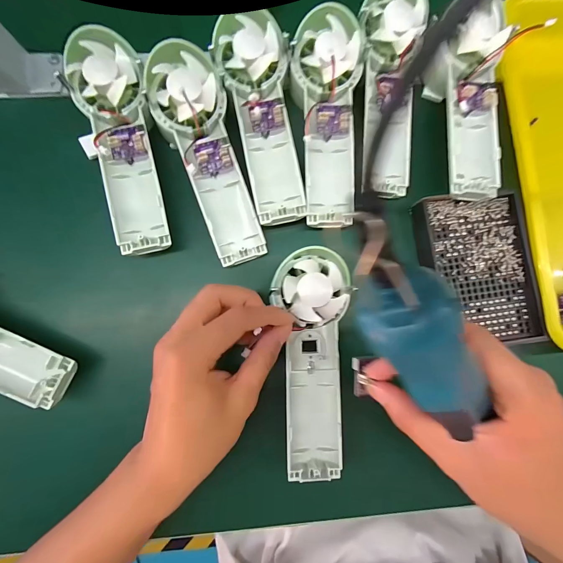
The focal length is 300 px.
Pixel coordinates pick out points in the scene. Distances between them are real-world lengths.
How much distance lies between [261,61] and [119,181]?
0.517 ft

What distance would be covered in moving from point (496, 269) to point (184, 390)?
0.919ft

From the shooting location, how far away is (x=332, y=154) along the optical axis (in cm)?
27.3

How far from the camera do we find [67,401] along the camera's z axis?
45.8cm

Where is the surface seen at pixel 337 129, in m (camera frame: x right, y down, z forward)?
(0.050, -0.134, 0.264)

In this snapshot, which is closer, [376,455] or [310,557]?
[376,455]

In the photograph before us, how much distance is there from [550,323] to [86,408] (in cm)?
62.4

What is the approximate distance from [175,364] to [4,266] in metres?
0.294

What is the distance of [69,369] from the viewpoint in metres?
0.236

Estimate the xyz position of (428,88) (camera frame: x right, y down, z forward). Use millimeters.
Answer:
(145, -190, 295)

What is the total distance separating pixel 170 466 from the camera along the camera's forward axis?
0.188 metres

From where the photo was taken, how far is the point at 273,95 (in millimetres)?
262

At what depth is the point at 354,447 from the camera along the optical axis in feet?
0.892

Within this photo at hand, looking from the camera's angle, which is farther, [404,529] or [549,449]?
[404,529]

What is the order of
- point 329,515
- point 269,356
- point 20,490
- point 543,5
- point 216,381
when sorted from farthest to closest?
point 20,490 → point 543,5 → point 329,515 → point 269,356 → point 216,381

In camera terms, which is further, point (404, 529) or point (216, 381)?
point (404, 529)

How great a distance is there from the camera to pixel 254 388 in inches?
8.10

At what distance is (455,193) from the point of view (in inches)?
10.01

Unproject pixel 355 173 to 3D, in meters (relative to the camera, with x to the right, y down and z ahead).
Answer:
(0.066, -0.095, 0.265)

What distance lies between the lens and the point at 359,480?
265mm

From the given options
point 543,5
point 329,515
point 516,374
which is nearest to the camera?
point 516,374

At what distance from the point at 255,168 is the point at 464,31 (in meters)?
0.213
